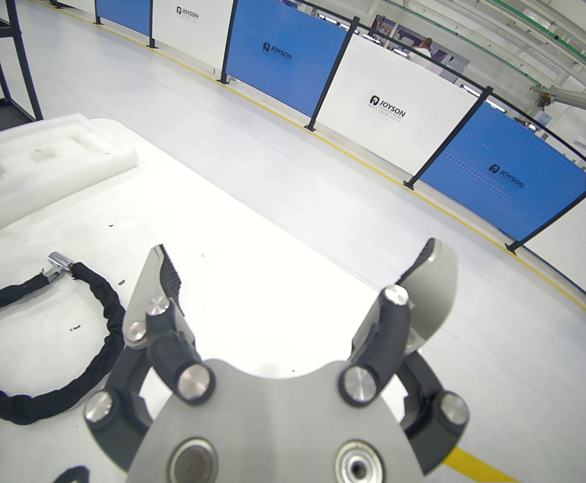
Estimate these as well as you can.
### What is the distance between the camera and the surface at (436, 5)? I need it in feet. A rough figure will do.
9

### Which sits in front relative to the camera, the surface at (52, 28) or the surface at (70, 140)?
surface at (70, 140)

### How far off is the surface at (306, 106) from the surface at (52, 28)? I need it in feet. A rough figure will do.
11

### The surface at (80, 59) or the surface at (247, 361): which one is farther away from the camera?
surface at (80, 59)

